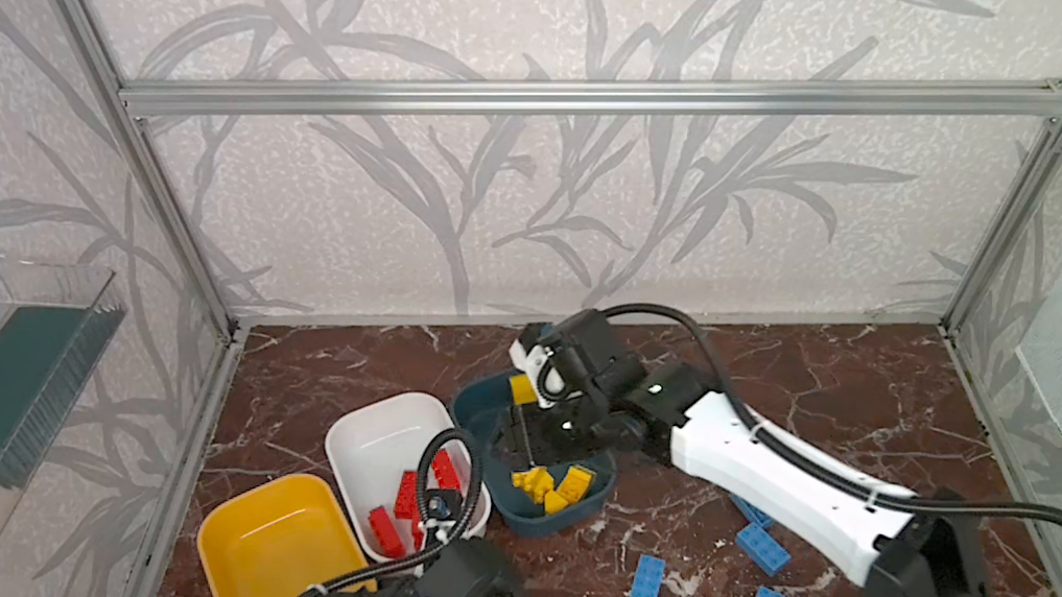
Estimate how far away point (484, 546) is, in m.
0.60
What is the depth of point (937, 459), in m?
1.07
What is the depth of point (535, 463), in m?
0.75
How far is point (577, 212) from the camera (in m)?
1.12
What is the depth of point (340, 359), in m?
1.19
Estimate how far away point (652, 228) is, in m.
1.15
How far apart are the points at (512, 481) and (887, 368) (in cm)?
61.4
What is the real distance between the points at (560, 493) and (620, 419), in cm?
37.1
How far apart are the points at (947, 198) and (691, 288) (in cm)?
38.4
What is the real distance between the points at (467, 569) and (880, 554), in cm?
28.4
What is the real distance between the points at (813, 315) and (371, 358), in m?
0.72
